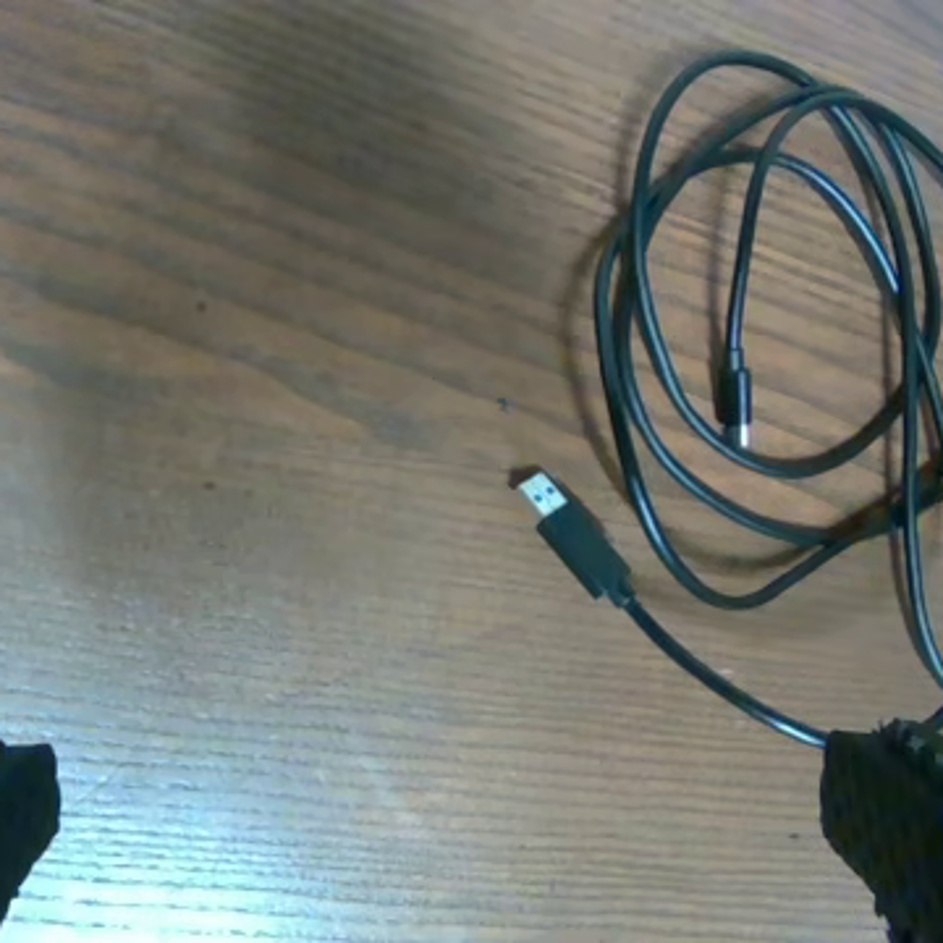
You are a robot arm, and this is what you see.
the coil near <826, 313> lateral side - right
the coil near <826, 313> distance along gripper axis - 9 inches
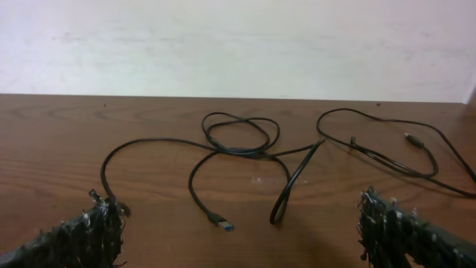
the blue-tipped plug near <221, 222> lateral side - left
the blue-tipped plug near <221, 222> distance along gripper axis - 6 inches
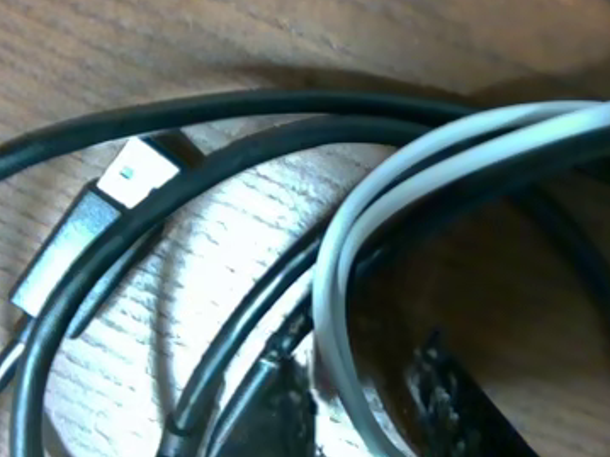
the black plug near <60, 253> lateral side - left
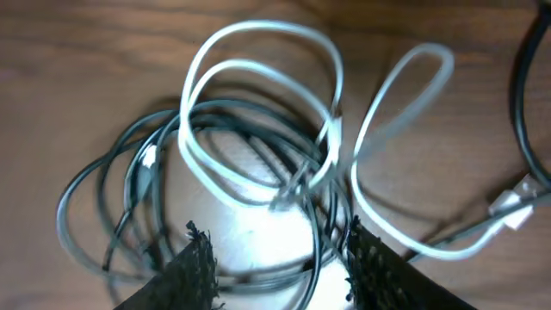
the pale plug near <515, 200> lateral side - right
